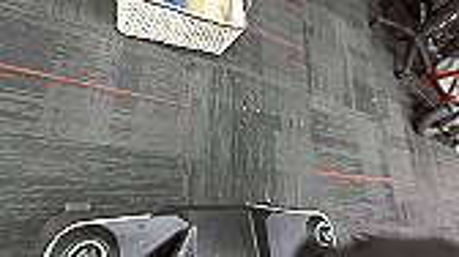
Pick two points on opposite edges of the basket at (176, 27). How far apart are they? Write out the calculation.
Actual span: about 40.5 cm
Opposite edges: (118, 27), (244, 27)
Apparent span = 244 - 118 = 126 px
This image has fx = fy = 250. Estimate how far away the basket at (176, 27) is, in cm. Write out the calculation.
Depth = focal length * actual span / apparent span = 250 * 40.5 / 126 = 80.4 cm
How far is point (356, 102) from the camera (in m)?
1.415
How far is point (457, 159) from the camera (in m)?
2.013
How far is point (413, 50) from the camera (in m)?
1.729
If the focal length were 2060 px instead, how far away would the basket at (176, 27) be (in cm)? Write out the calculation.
Depth = focal length * actual span / apparent span = 2060 * 40.5 / 126 = 662.1 cm
